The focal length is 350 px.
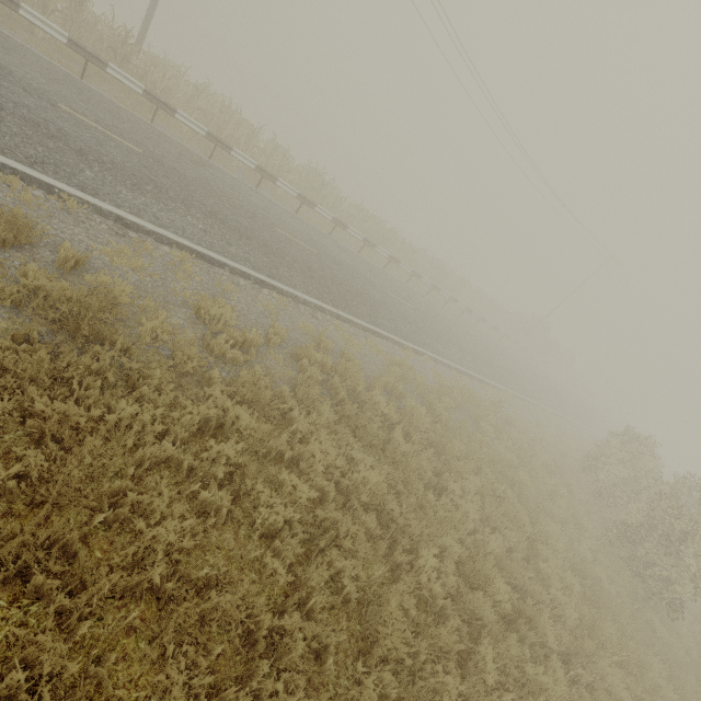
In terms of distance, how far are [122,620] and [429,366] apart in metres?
11.3

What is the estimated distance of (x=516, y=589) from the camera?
22.9 feet

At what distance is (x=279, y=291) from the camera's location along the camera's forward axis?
9.12 metres

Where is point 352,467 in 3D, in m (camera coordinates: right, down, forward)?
(0.03, 2.03, 6.09)

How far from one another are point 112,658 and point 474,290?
3469 centimetres

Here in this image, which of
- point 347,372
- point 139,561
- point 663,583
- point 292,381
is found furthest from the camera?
point 663,583

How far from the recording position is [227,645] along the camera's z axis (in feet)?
10.4

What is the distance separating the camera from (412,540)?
5945mm

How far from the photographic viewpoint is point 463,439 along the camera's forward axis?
9.46 meters

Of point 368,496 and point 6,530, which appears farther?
point 368,496

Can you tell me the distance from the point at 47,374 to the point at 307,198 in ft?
44.3

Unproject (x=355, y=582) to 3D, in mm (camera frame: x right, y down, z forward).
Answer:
(63, 2938, 4445)

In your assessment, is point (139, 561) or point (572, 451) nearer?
point (139, 561)

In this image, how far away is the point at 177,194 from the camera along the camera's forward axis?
8891 millimetres

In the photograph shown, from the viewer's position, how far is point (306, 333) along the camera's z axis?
28.2 ft

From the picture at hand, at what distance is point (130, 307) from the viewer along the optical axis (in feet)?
18.1

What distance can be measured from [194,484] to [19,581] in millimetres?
1692

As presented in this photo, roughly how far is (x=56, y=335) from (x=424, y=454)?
6716 mm

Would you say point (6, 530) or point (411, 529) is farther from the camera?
point (411, 529)

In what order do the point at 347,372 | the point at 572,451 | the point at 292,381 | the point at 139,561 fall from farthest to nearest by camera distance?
the point at 572,451
the point at 347,372
the point at 292,381
the point at 139,561

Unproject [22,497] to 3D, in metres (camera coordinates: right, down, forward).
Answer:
(-3.03, 1.36, 3.23)
